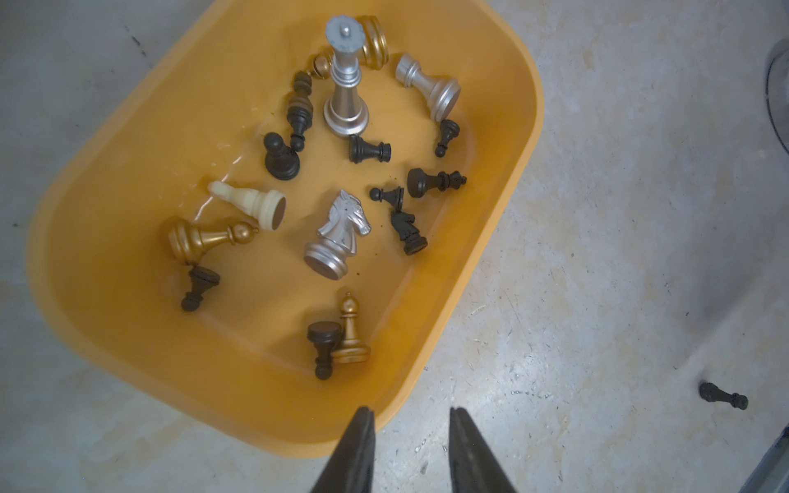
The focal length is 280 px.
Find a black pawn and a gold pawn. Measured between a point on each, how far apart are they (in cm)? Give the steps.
Black pawn: pixel (204, 278), depth ≈ 15.9 cm
Gold pawn: pixel (351, 351), depth ≈ 16.6 cm
Gap across the image ≈ 9.4 cm
Depth gap = 16.6 - 15.9 = 0.7 cm
Distance = √(gap across the image² + depth gap²) = √(9.4² + 0.7²) = 9.4 cm
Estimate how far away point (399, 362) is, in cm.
14.7
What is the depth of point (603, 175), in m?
0.26
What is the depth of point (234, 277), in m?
0.17
